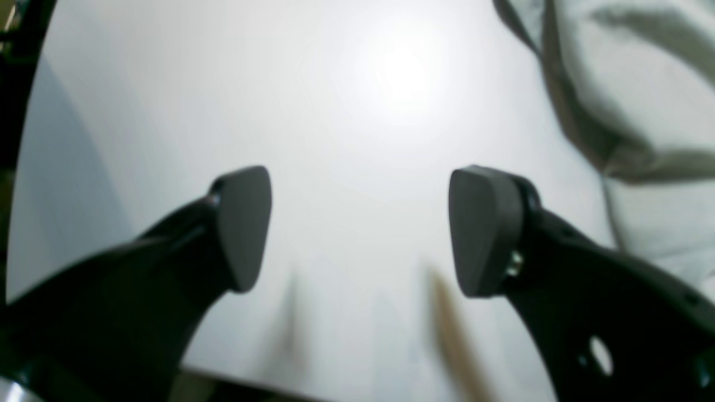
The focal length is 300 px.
### If I'm looking through this camera, how far away is pixel column 394, row 184?
[A] 7.4 in
[B] 4.2 in
A

### Work out how much farther pixel column 100, row 47 lies from the camera than pixel column 649, row 272 does.
[A] 7.1 in
[B] 4.1 in
A

### Depth of pixel column 225, row 261 from the viewer?
[A] 0.6 in
[B] 3.1 in
[C] 1.4 in
[D] 0.3 in
B

